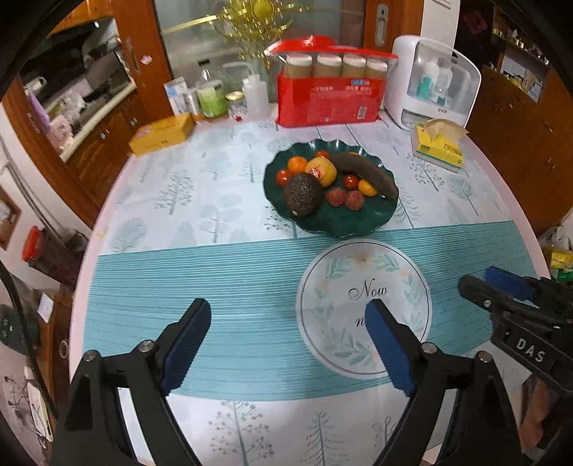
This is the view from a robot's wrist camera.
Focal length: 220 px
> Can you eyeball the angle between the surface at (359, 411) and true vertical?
90 degrees
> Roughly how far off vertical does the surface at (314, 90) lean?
7 degrees
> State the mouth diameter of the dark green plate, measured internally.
22 cm
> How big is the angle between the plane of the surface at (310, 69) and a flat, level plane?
83 degrees
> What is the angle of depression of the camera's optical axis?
57 degrees
